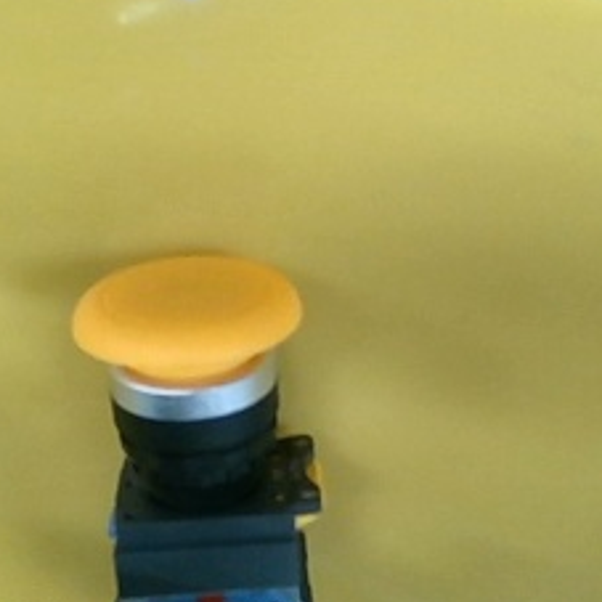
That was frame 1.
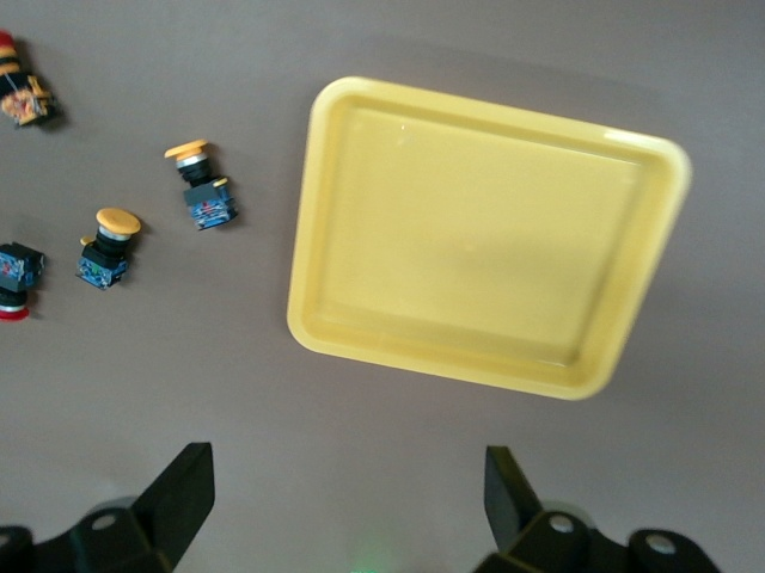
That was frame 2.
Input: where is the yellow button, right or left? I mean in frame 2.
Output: left
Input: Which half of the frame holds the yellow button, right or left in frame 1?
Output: left
